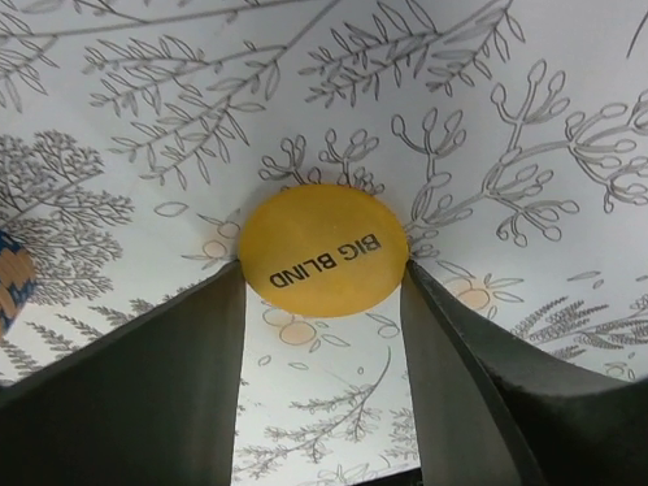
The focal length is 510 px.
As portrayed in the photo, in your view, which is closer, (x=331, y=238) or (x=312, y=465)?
(x=331, y=238)

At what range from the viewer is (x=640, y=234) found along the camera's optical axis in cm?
14.0

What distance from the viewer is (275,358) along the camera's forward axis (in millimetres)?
182

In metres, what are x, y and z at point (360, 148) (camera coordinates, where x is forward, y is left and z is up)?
(0.125, -0.009, 0.023)

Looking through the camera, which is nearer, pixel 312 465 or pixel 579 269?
pixel 579 269

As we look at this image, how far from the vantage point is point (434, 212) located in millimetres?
137

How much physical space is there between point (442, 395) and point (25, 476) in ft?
0.230

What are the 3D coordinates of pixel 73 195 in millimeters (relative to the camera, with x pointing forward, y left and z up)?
(137, 68, 13)

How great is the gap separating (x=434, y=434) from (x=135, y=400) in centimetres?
6.5

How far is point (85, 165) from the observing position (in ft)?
0.429

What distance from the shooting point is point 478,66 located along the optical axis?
0.110 m

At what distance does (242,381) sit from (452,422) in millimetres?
117

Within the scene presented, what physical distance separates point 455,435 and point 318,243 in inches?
2.59

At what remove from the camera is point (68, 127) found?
12.4cm

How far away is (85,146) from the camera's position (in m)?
0.127

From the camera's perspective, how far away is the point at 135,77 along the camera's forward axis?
11.4 centimetres

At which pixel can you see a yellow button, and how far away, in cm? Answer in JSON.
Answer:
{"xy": [324, 247], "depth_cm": 13.9}

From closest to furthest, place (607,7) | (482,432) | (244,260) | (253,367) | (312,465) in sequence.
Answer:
(482,432) → (607,7) → (244,260) → (253,367) → (312,465)
